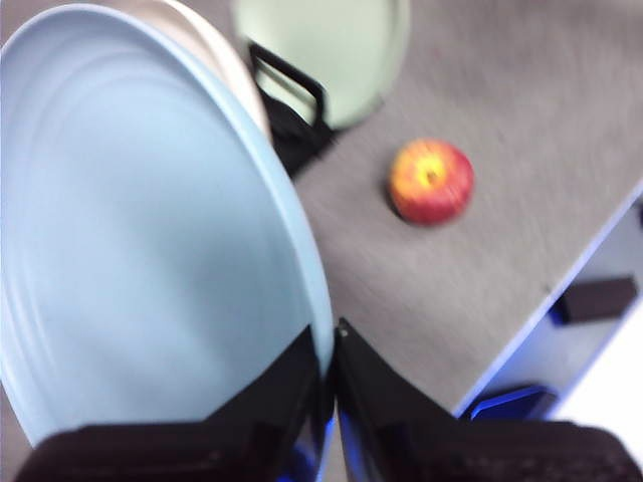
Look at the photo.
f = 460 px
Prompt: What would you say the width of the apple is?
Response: 2.9 in

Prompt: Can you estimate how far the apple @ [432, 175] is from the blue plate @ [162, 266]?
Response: 11.3 in

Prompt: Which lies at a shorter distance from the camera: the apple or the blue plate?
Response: The blue plate

